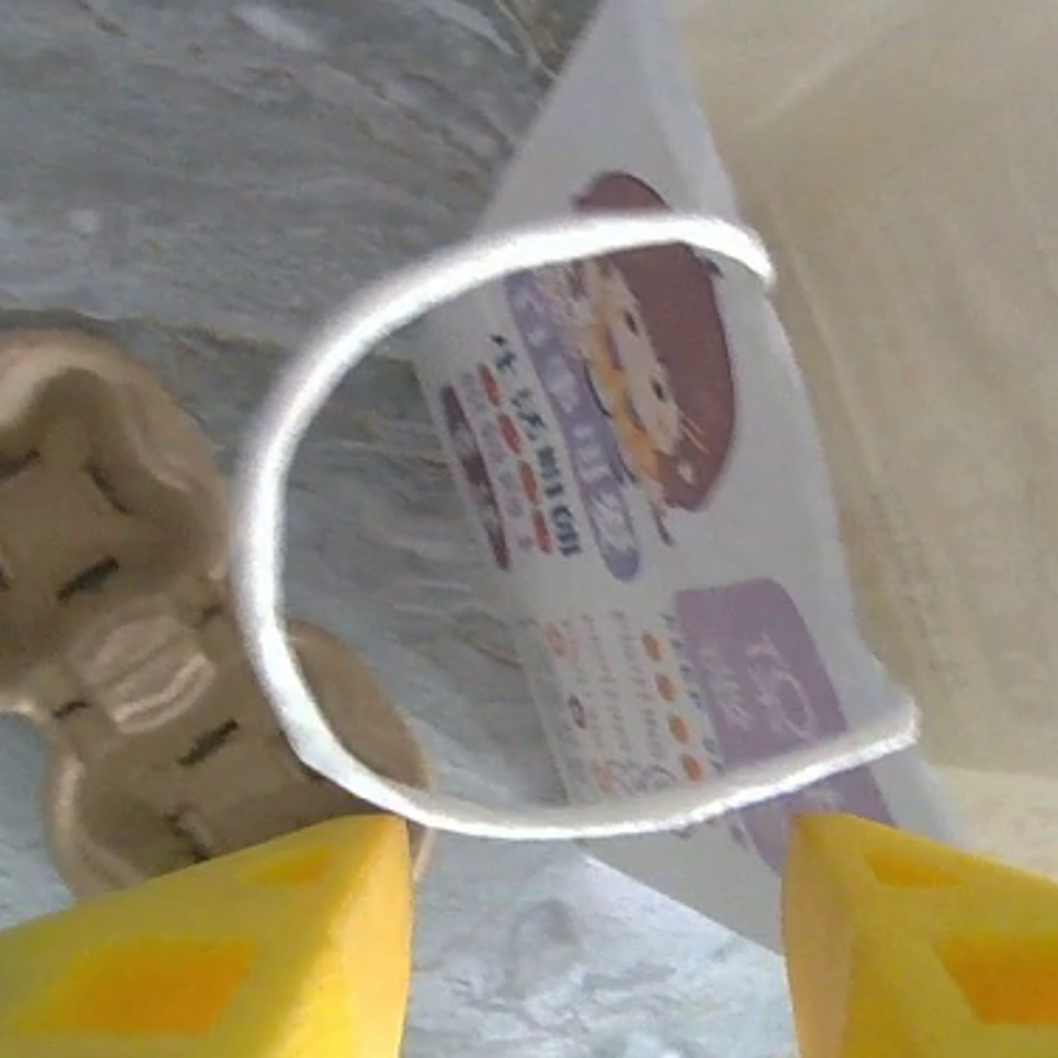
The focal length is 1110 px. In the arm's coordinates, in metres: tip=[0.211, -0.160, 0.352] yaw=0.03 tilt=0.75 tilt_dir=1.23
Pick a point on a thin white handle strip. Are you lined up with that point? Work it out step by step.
Thin white handle strip: at (475, 263)
Spot straight below the gripper: (309, 768)
Offset right in the image: about -0.006 m, after correcting for the viewing angle (in raw pixels, the point is right of the landing spot)
Offset up in the image: about 0.066 m
Image right, in the arm's axes = (cos(yaw), sin(yaw)) = (cos(0.03), sin(0.03)) = (1.000, 0.030)
Image up, in the arm's axes = (-sin(yaw), cos(yaw)) = (-0.030, 1.000)
Move = offset right * image right + offset up * image up = -0.006 * (1.000, 0.030) + 0.066 * (-0.030, 1.000) = (-0.008, 0.066) m
New position = tip + move = (0.211, -0.160) + (-0.008, 0.066) = (0.203, -0.094) m
Length of the move = sqrt((-0.008)^2 + 0.066^2) = 0.066 m
Lined up (within 0.02 m)? 0.066 >= 0.02, so no
